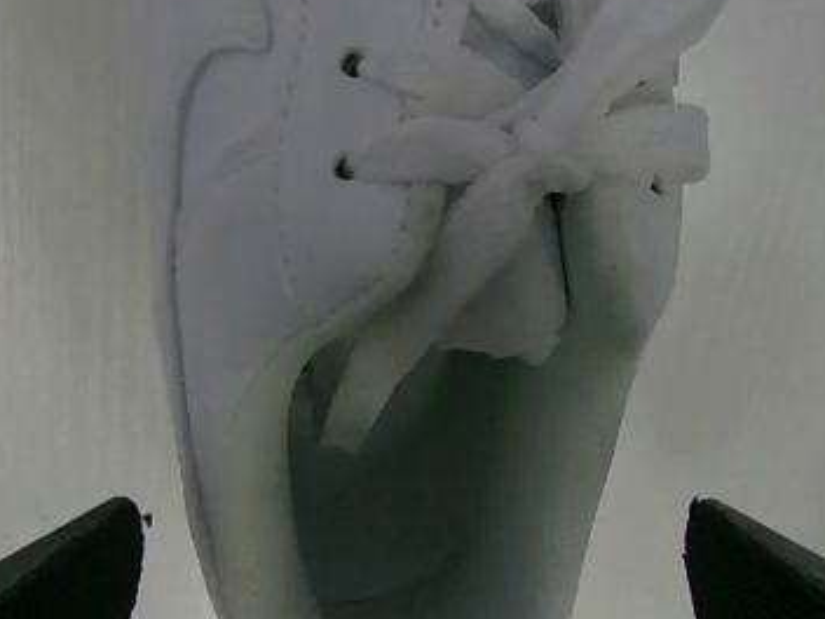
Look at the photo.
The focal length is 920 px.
The horizontal offset in the image from the tool tip to the shoe is 0.3 cm to the right.
Depth-wise, along the approach, the shoe lies in front of the fingers by 1.5 cm.
